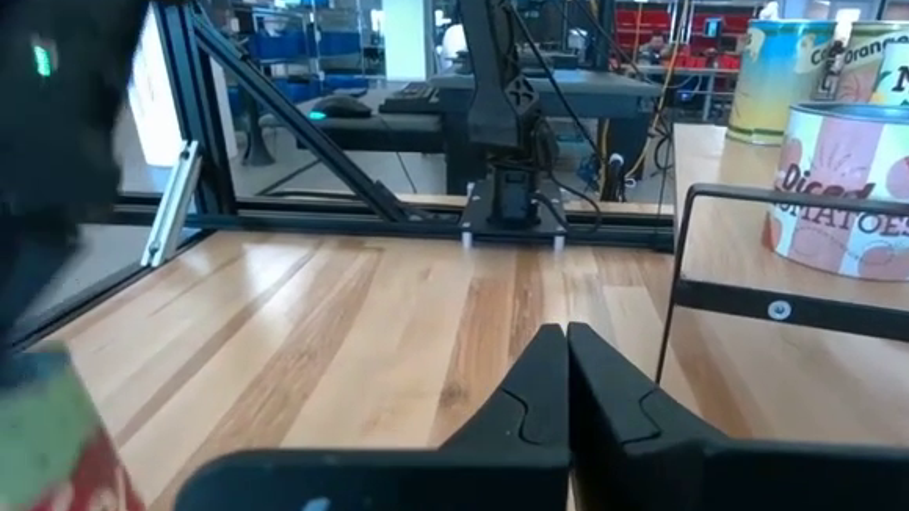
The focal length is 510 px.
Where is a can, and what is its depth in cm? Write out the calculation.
Position in the image: (785, 49)
Edges: (741, 70), (815, 88)
Size in the image = √((815 − 741)² + (88 − 70)²) = 76 px
Actual size ≈ 6.2 cm
Depth = focal length × actual size / size in the image = 510 × 6.2 / 76 = 41.6 cm
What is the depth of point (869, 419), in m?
0.335
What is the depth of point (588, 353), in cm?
8.6
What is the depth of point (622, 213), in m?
0.664
